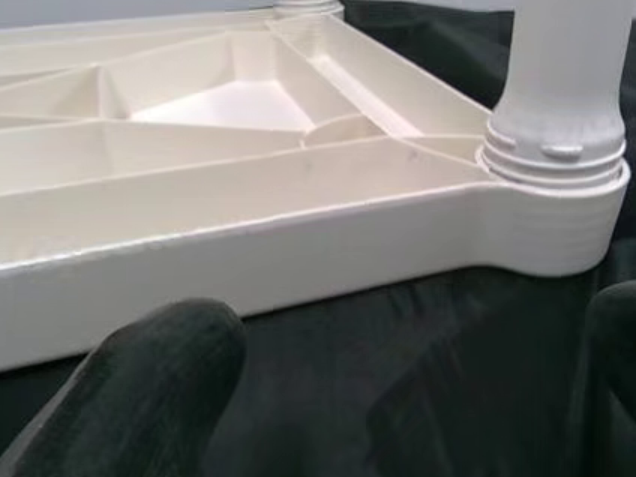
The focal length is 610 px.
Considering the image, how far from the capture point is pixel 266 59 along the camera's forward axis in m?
0.388

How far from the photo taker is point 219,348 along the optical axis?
8.7 cm

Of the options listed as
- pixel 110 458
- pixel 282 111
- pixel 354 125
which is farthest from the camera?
pixel 282 111

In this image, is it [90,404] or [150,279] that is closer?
[90,404]

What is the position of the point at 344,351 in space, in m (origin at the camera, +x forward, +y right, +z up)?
(0.174, 0.008, -0.032)

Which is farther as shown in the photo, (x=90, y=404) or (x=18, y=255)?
(x=18, y=255)

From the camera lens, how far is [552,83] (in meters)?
0.174

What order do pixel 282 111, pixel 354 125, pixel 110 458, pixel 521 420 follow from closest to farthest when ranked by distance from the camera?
pixel 110 458
pixel 521 420
pixel 354 125
pixel 282 111

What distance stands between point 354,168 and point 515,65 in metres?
0.059

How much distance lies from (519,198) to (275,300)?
0.270 feet

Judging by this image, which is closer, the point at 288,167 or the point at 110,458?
the point at 110,458

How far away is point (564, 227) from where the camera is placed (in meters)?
0.185

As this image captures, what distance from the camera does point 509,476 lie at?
0.438ft

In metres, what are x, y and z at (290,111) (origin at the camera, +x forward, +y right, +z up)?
(0.344, -0.015, 0.071)

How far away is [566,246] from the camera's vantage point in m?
0.189

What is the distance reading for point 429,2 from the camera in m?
0.510

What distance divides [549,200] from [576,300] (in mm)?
34

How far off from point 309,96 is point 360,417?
21.9 centimetres

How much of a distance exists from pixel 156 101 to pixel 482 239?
0.234 metres

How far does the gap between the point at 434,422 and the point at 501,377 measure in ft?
0.082

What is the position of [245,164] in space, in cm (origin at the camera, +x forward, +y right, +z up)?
(18.9, -2.2, 2.3)

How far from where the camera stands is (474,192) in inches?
7.32

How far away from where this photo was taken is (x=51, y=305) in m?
0.166
